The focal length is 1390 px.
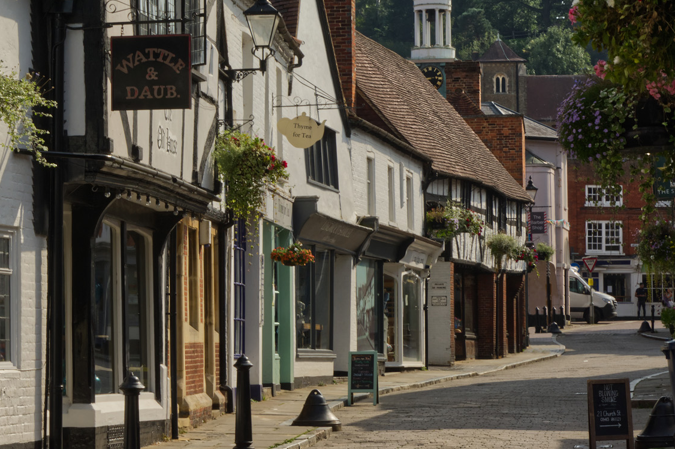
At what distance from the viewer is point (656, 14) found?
22.5 feet

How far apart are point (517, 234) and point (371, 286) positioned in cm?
1655

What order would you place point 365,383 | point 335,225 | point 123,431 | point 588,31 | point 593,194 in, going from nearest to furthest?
point 588,31 < point 593,194 < point 123,431 < point 365,383 < point 335,225

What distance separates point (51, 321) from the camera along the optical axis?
1389 cm

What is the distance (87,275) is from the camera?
1465 centimetres

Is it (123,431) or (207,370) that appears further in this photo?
(207,370)

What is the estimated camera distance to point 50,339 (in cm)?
1384

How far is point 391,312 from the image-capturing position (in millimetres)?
33272

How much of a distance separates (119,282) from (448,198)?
2263 centimetres

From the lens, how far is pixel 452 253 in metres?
37.7

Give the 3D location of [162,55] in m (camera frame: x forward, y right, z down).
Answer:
(13.59, -1.73, -1.67)

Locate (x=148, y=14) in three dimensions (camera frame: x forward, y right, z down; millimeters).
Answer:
(15386, -2111, -2362)

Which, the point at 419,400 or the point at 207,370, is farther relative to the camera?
the point at 419,400

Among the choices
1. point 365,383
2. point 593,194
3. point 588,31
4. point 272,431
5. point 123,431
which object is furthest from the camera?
point 365,383

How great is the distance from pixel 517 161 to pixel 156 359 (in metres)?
35.7

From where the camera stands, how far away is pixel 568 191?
80662mm

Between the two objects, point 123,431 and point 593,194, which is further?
point 123,431

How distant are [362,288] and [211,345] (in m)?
10.9

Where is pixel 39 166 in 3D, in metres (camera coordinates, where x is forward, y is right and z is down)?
(13.59, -2.95, -0.57)

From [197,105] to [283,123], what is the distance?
146 inches

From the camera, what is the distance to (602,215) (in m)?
79.1

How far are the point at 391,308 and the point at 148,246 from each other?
55.0ft

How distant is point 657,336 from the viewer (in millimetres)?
50059
